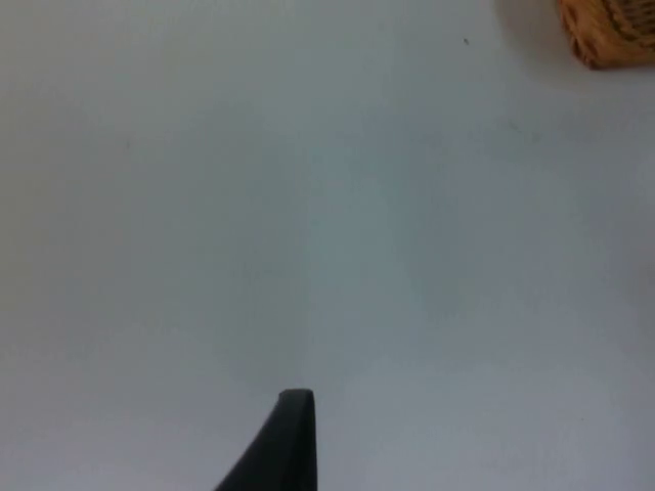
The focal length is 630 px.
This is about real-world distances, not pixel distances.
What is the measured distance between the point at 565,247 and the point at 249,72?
8.47 inches

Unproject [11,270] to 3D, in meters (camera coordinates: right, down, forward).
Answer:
(-0.167, 0.007, 0.331)

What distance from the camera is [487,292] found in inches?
14.46

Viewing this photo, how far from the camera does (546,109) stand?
0.39 metres

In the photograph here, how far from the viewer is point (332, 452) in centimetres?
33.7

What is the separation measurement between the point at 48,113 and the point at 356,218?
0.18 m

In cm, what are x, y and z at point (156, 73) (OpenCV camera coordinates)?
(-10.0, -10.5, 36.2)

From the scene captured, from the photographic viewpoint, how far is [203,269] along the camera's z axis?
1.133 feet

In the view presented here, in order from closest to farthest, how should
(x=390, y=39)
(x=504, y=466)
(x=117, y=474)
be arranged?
1. (x=117, y=474)
2. (x=504, y=466)
3. (x=390, y=39)

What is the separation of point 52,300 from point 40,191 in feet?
0.20

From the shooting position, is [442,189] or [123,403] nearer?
[123,403]

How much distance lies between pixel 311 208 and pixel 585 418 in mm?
198

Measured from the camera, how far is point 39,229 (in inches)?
13.25

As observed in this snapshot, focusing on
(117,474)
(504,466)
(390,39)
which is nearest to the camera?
(117,474)

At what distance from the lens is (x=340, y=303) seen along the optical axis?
353 millimetres

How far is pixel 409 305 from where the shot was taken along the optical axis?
1.177 ft

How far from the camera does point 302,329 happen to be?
0.35 meters

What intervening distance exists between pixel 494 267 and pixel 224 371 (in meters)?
0.17

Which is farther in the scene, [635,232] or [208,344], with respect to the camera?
[635,232]

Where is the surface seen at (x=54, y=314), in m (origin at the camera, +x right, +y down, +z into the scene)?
(-0.144, 0.030, 0.330)

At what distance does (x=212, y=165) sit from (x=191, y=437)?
14.9cm

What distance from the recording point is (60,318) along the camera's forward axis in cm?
33.0

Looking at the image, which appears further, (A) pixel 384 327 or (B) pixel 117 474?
(A) pixel 384 327
